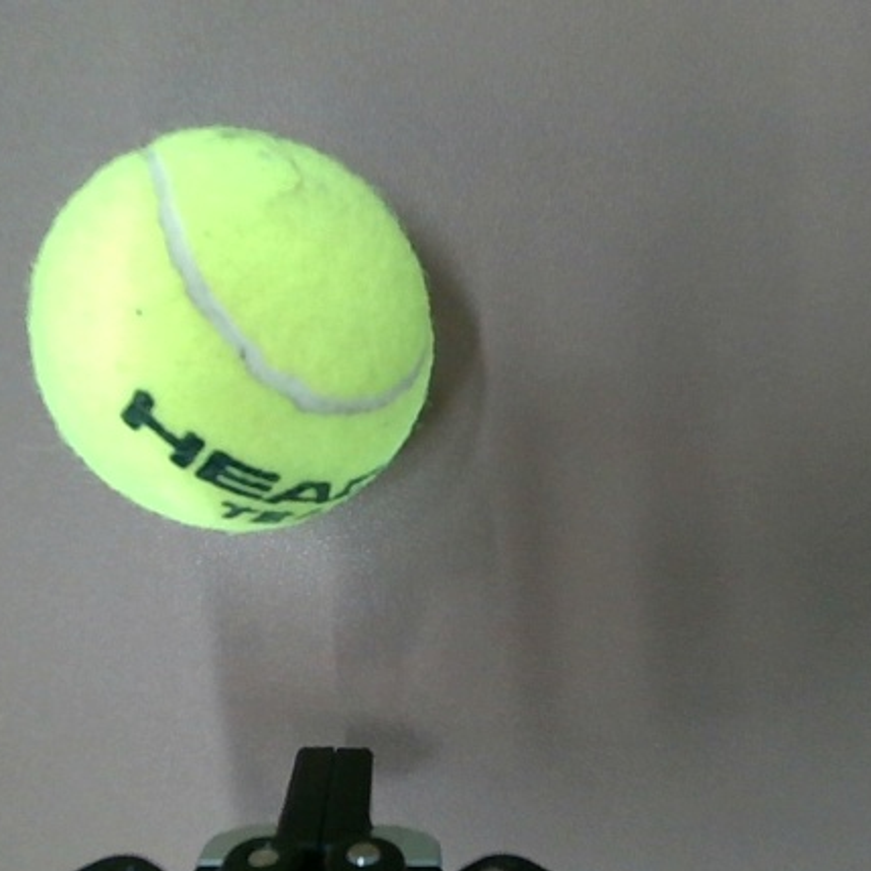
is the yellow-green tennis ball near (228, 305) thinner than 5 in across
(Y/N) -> Y
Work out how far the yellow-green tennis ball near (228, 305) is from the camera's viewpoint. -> 0.103 m
